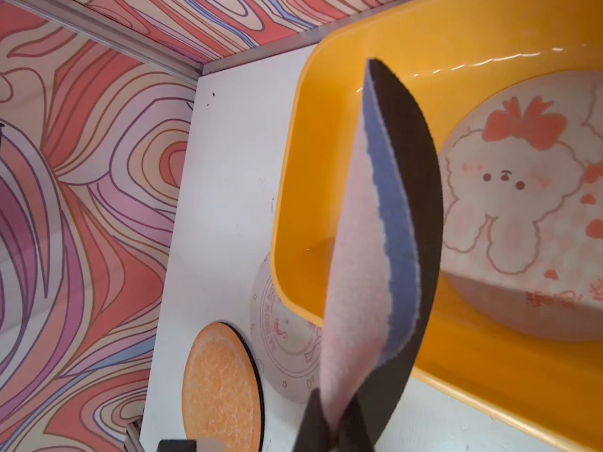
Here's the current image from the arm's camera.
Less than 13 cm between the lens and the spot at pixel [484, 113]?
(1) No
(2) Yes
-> 1
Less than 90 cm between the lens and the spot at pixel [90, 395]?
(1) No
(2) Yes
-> 2
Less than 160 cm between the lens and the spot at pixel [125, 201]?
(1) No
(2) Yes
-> 2
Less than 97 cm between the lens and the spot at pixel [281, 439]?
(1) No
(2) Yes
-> 2
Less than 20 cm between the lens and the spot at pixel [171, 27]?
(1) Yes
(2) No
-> 2
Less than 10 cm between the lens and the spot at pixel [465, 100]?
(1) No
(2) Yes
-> 1
